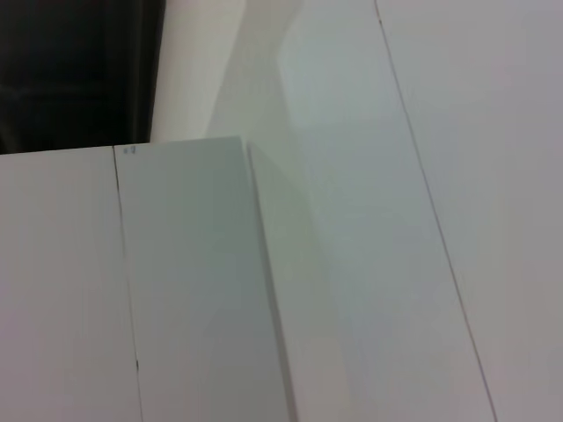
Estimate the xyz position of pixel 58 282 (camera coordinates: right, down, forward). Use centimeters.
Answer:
(-59.2, 18.1, 138.8)

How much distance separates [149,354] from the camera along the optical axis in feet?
4.448

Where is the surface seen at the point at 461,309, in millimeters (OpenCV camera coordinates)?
(211, 118, 652)

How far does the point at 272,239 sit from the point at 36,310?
62.2 cm

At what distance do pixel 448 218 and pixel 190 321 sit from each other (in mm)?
899

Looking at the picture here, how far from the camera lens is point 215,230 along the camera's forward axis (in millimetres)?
1468

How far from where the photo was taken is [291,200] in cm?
119.0

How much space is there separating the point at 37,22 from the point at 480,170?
358.8cm

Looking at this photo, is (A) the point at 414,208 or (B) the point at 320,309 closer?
(A) the point at 414,208

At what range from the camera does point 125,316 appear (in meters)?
1.379

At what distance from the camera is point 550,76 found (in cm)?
50.3

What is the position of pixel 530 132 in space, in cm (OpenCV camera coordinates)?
(24.0, -8.0, 53.2)

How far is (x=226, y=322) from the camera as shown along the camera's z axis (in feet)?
4.567

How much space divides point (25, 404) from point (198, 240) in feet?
1.871

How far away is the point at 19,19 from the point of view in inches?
135.23

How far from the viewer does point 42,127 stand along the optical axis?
13.656 feet

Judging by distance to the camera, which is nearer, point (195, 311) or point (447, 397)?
point (447, 397)

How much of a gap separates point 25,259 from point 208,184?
0.514 meters

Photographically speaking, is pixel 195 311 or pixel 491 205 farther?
pixel 195 311

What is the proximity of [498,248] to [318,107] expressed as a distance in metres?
0.498

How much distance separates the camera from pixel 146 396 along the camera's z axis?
1.326 meters

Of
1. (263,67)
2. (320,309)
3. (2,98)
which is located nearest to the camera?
(320,309)

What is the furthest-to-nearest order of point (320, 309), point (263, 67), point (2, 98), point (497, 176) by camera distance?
point (2, 98) → point (263, 67) → point (320, 309) → point (497, 176)
